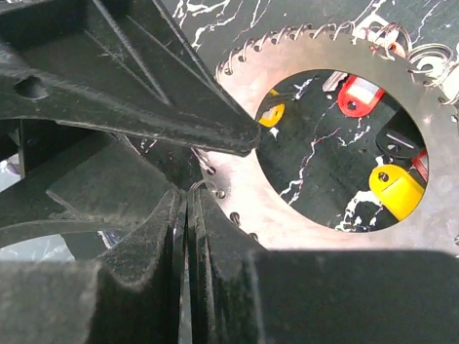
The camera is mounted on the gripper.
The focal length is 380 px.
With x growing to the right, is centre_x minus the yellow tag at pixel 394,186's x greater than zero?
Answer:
No.
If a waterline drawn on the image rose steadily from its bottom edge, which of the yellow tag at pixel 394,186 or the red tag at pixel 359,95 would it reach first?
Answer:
The yellow tag.
